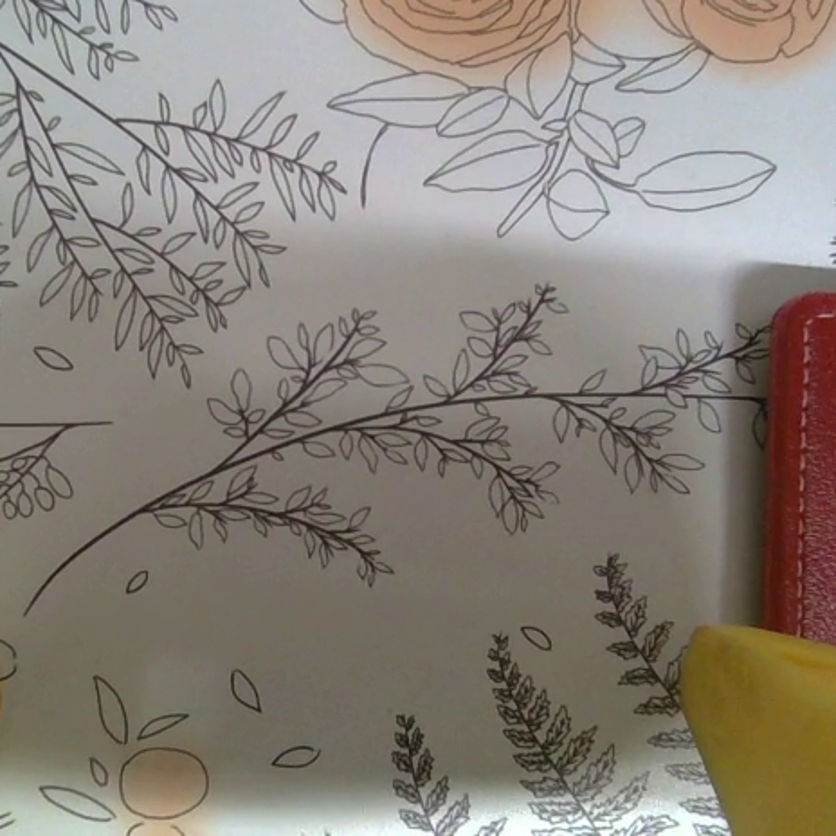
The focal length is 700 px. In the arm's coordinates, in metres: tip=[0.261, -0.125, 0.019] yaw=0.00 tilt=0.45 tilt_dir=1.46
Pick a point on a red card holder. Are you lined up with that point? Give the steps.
Red card holder: pixel (824, 332)
Where the gripper would land: (339, 642)
Error right in the picture ≈ 0.066 m
Error up in the picture ≈ 0.043 m
Picture right, in the arm's axes = (cos(yaw), sin(yaw)) = (cos(0.00), sin(0.00)) = (1.000, 0.000)
Picture up, in the arm's axes = (-sin(yaw), cos(yaw)) = (0.000, 1.000)
Move = error right × picture right + error up × picture up = 0.066 × (1.000, 0.000) + 0.043 × (0.000, 1.000) = (0.066, 0.043) m
Target = tip + move = (0.261, -0.125) + (0.066, 0.043) = (0.327, -0.082) m
Distance to move = √(0.066² + 0.043²) = 0.079 m
Lined up (within 0.02 m)? 0.079 ≥ 0.02, so no
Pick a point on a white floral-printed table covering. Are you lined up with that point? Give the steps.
White floral-printed table covering: pixel (263, 348)
Where the gripper would land: (339, 642)
Error right in the picture ≈ -0.010 m
Error up in the picture ≈ 0.042 m
Picture right, in the arm's axes = (cos(yaw), sin(yaw)) = (cos(0.00), sin(0.00)) = (1.000, 0.000)
Picture up, in the arm's axes = (-sin(yaw), cos(yaw)) = (0.000, 1.000)
Move = error right × picture right + error up × picture up = -0.010 × (1.000, 0.000) + 0.042 × (0.000, 1.000) = (-0.010, 0.042) m
Target = tip + move = (0.261, -0.125) + (-0.010, 0.042) = (0.251, -0.083) m
Distance to move = √((-0.010)² + 0.042²) = 0.043 m
Lined up (within 0.02 m)? 0.043 ≥ 0.02, so no
